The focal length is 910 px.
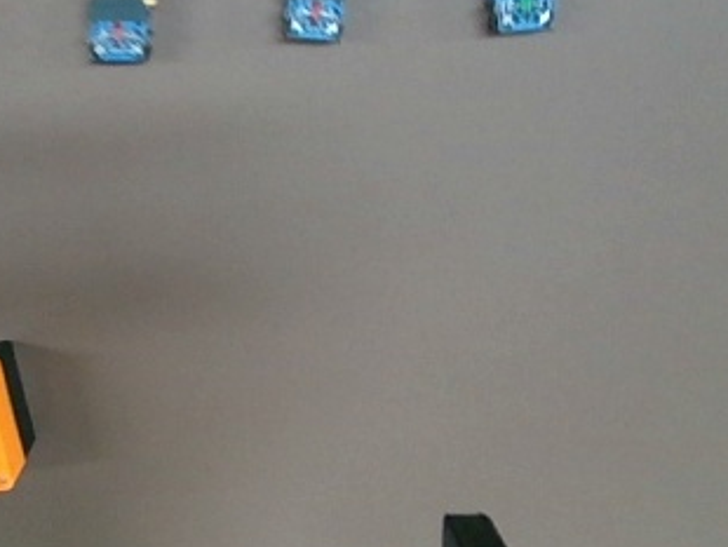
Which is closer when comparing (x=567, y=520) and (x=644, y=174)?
(x=644, y=174)

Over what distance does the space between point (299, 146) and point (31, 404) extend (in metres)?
0.257

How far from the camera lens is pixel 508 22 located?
0.545 metres

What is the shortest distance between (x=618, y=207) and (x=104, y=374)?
0.358m

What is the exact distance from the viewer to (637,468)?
2.209 feet

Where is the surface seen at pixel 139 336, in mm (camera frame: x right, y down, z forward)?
(-152, 43, 605)

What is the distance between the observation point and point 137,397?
2.028ft

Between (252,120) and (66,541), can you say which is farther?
(66,541)

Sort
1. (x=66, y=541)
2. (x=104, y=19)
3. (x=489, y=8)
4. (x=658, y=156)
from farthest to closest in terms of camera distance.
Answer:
(x=66, y=541), (x=658, y=156), (x=489, y=8), (x=104, y=19)

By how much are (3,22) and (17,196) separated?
112mm

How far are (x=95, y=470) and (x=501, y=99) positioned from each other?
37.4 cm

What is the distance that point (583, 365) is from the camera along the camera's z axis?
2.117ft

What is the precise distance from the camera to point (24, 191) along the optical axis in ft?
1.857

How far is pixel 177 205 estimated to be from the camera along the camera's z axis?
22.85 inches

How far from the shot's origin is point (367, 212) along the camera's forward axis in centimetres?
59.6

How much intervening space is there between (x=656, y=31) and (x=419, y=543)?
382mm

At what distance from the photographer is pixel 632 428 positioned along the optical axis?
664mm

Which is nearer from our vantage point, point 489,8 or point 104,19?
point 104,19

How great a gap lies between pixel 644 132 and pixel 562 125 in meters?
0.053

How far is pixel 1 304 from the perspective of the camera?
0.587 meters

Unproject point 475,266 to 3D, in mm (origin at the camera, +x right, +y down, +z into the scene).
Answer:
(71, -6, 616)

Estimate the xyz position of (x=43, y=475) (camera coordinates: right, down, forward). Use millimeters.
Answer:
(-226, 143, 629)

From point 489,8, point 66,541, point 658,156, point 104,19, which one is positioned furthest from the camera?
point 66,541
